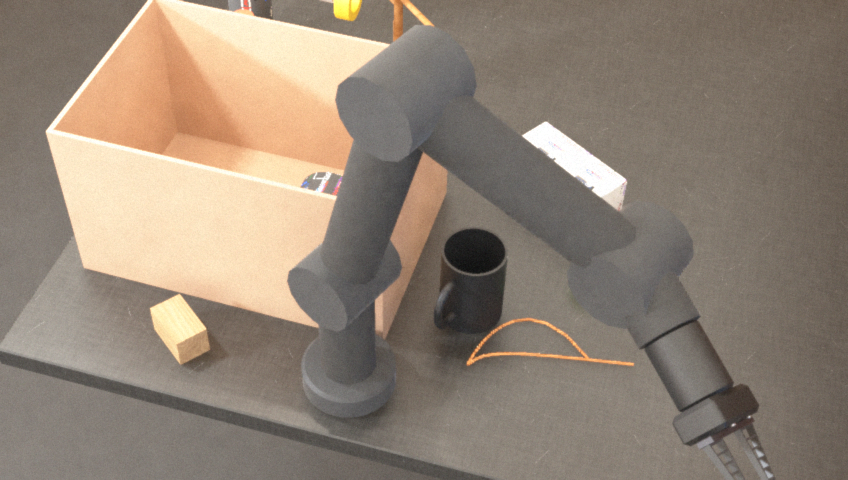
- farther target (the surface at (619, 226), the block at (180, 329)): The block at (180, 329).
- farther target (the mug at (468, 292), the surface at (688, 408)): The mug at (468, 292).
- farther target (the surface at (200, 190), the surface at (438, 183)): The surface at (438, 183).
- farther target (the surface at (123, 19), the surface at (321, 75)): The surface at (123, 19).
